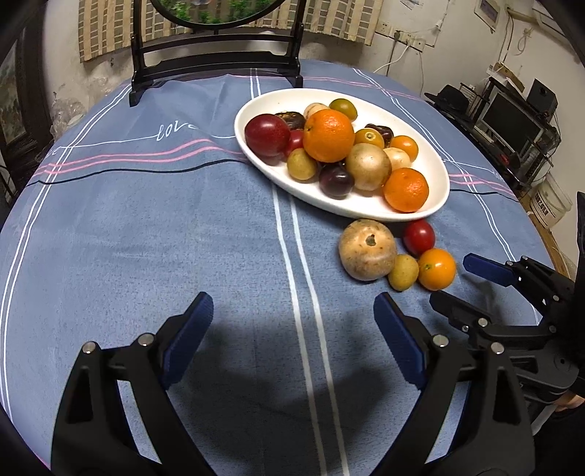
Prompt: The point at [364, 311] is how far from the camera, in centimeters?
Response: roughly 14.5 cm

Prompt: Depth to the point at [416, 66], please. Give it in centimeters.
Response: roughly 90.1 cm

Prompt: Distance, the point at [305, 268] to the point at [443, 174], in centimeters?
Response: roughly 20.5 cm

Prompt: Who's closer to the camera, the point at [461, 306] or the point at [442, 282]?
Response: the point at [461, 306]

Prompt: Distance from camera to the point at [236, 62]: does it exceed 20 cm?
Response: yes

